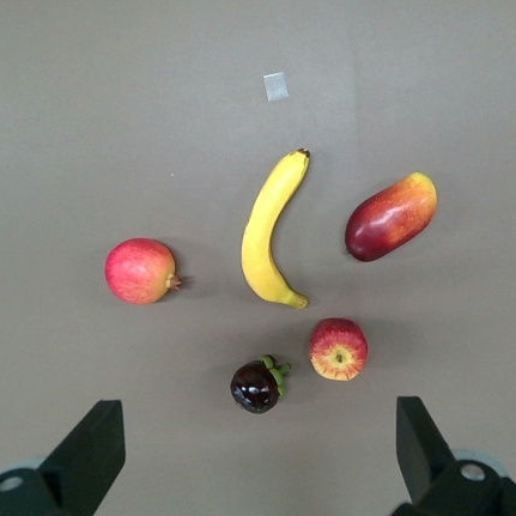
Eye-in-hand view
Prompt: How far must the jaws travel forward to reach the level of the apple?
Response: 345 mm

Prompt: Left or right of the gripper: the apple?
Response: right

